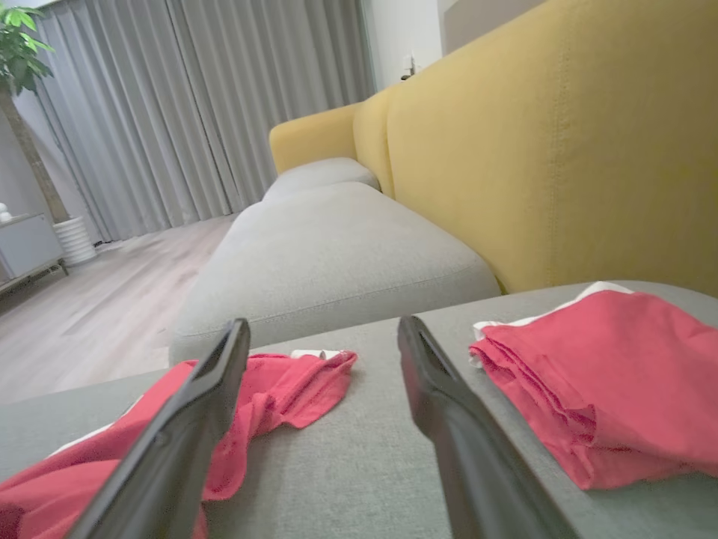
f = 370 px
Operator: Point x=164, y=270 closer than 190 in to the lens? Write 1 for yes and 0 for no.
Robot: 1
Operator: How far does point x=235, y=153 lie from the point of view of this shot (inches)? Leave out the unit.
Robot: 132.3
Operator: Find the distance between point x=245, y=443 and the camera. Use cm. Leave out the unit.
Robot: 22.1
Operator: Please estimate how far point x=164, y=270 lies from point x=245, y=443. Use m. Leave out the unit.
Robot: 2.200
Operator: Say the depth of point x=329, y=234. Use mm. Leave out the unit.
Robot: 782
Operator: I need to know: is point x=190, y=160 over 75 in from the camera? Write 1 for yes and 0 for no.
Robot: 1
